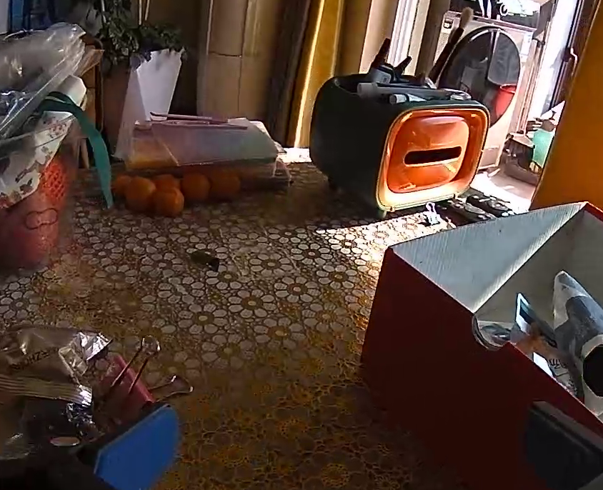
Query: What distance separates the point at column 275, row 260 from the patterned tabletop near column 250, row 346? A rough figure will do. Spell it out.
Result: thirteen centimetres
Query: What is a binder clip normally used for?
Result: It is used to hold sheets of paper together or clamp bags shut.
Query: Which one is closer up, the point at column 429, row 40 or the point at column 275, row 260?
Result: the point at column 275, row 260
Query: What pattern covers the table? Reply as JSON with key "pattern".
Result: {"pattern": "floral"}
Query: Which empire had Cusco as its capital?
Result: The Inca Empire
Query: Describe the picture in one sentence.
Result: A sunlit, cluttered table holds a red box with a pale inside, some round orange fruit, a dark green and orange container, a binder clip and various packets, with a plant in a white pot behind.
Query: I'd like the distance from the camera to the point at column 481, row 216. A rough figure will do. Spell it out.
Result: sixty-four centimetres
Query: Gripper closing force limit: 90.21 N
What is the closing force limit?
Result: The gripper's closing force limit is 90.21 N.
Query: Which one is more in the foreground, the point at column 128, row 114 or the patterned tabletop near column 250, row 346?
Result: the patterned tabletop near column 250, row 346
